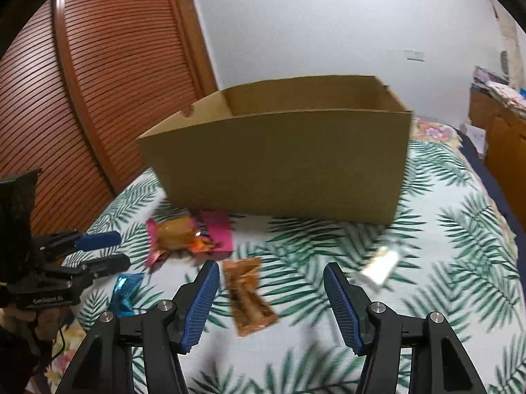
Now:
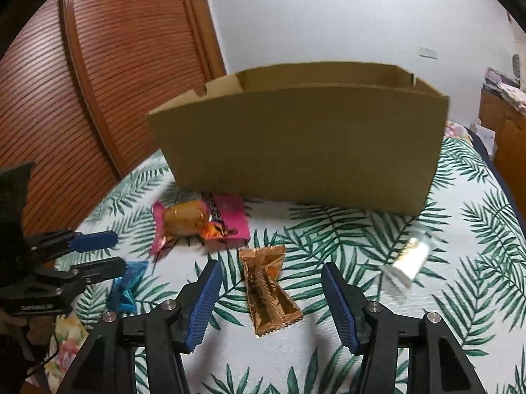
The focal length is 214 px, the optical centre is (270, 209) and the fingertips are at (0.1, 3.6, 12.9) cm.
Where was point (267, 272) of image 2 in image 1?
[246, 281]
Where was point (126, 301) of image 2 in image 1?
[125, 309]
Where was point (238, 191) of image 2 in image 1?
[223, 206]
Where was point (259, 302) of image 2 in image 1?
[240, 307]
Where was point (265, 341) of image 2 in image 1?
[246, 341]
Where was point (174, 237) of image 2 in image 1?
[166, 251]
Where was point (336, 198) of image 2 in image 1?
[312, 211]
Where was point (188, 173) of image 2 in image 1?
[179, 190]
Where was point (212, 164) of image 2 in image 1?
[199, 183]
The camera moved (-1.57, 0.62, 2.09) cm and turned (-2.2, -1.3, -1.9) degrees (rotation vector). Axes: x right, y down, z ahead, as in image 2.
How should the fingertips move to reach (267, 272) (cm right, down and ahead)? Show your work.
Match in image 1: (246, 281)
Lens distortion: too large to triangulate
Depth by eye ≈ 14.6 cm
Right of the camera ≈ -0.2 cm
Down from the camera ≈ 4.5 cm
Offset = (right, down, depth) − fingertips = (-0.2, 4.5, 14.6) − (0.1, 3.6, 12.9) = (-0.3, 0.9, 1.7) cm
Between the fingers? maybe
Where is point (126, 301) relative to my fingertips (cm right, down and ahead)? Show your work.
Match in image 1: (125, 309)
Lens distortion: too large to triangulate
Depth by eye ≈ 15.5 cm
Right of the camera ≈ -13.7 cm
Down from the camera ≈ 8.8 cm
Offset = (right, down, depth) − fingertips = (-13.7, 8.8, 15.5) − (0.1, 3.6, 12.9) = (-13.8, 5.2, 2.6) cm
Between the fingers? no
